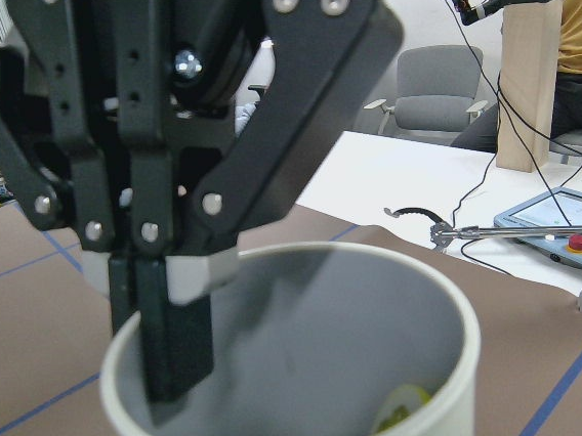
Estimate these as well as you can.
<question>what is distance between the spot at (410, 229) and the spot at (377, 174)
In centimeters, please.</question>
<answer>36.3</answer>
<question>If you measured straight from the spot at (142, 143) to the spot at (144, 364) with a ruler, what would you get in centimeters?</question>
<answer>5.9</answer>
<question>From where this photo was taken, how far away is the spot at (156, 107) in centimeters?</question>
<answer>11.0</answer>
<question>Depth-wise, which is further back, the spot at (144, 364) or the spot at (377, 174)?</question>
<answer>spot at (377, 174)</answer>
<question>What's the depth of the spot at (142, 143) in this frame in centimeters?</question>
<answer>11.3</answer>
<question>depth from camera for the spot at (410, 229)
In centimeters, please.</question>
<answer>97.4</answer>
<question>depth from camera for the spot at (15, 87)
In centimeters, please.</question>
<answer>13.6</answer>
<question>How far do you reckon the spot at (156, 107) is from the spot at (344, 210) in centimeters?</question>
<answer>103.7</answer>
